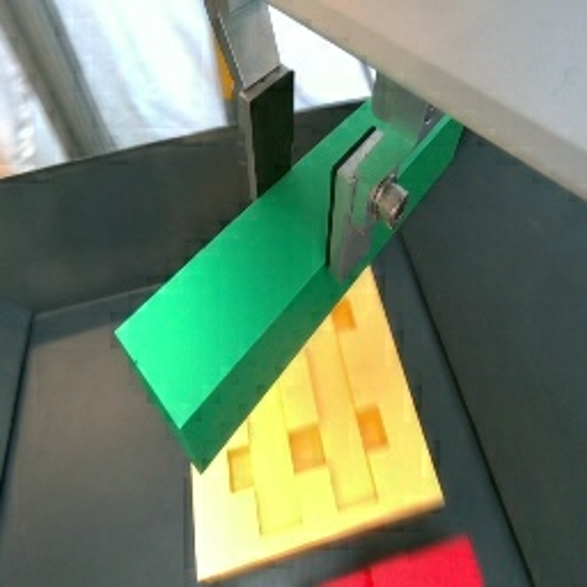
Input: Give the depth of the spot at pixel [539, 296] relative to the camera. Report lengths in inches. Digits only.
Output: 15
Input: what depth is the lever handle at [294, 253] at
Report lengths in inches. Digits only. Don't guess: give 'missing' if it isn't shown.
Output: missing
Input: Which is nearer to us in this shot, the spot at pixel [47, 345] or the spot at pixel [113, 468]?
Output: spot at pixel [113, 468]
